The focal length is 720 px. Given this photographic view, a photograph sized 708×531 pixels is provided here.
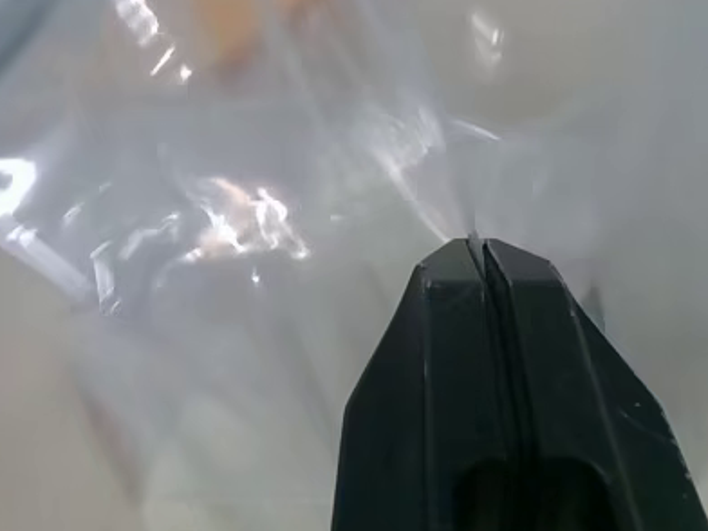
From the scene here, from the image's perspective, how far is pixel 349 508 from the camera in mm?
60

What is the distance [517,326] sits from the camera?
69 millimetres

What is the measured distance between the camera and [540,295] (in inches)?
2.90

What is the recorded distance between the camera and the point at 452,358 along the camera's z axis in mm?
68

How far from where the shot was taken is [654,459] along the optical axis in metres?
0.060

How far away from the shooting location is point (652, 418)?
0.208ft

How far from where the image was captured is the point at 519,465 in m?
0.061

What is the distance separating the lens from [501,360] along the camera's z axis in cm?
6.8
